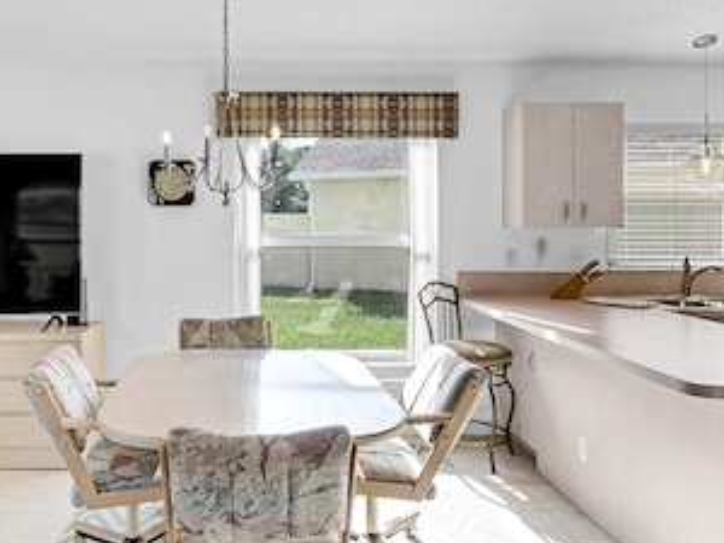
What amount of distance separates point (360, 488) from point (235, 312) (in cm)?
210

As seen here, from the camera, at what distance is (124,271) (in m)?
4.21

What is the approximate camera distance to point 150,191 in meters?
4.17

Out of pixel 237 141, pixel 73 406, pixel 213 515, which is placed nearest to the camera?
pixel 213 515

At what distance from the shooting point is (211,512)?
1.82 meters

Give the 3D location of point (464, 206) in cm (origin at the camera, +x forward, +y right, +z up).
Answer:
(453, 60, 41)

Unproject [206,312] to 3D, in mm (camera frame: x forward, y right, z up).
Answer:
(4304, -964, -245)

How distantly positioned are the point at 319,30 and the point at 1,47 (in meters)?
1.86

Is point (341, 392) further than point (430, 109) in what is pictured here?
No

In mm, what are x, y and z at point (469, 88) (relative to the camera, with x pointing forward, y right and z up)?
(4457, 635, 1136)

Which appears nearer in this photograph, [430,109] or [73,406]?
[73,406]

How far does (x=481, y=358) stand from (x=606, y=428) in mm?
735

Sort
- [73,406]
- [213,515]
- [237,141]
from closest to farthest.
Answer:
[213,515] < [73,406] < [237,141]

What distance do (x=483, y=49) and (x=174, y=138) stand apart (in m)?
1.90

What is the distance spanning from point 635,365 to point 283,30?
2.45m

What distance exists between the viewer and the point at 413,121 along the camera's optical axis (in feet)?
14.1

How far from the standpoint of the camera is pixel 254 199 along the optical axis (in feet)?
14.3

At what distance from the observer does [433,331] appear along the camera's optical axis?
4.54 metres

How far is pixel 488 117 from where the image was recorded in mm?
4499

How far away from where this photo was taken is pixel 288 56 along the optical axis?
13.6ft

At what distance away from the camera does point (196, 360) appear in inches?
117

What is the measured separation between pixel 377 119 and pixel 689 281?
6.62 feet
